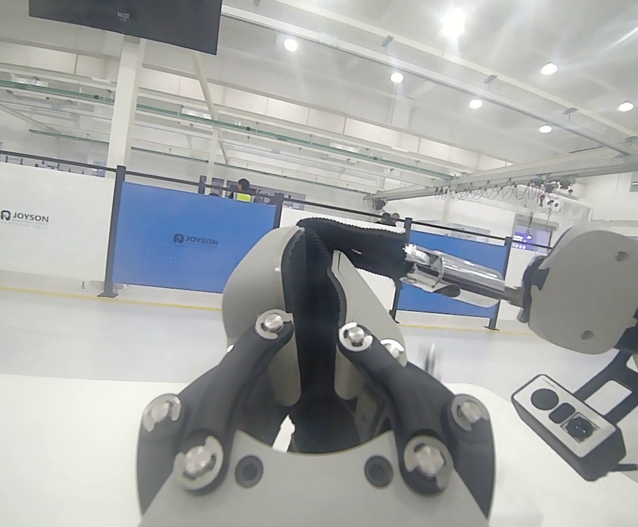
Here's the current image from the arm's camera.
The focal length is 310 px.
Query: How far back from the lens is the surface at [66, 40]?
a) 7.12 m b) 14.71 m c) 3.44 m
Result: c)
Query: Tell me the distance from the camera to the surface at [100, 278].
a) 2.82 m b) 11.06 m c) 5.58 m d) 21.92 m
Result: a)
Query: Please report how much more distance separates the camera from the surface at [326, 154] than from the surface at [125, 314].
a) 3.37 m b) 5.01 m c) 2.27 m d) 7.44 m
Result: a)
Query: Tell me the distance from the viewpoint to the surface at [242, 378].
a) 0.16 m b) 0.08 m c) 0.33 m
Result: b)
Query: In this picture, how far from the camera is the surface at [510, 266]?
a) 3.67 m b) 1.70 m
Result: a)
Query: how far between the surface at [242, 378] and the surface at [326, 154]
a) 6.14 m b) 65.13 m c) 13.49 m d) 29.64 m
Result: a)
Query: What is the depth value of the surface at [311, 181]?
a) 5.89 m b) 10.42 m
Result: a)
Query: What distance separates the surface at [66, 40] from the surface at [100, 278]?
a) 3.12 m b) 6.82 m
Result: a)
